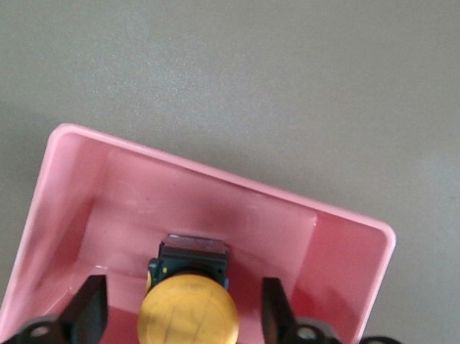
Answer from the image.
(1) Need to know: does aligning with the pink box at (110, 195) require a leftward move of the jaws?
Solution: yes
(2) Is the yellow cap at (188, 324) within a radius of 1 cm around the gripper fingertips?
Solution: no
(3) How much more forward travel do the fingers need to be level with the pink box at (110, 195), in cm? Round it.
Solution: 6 cm
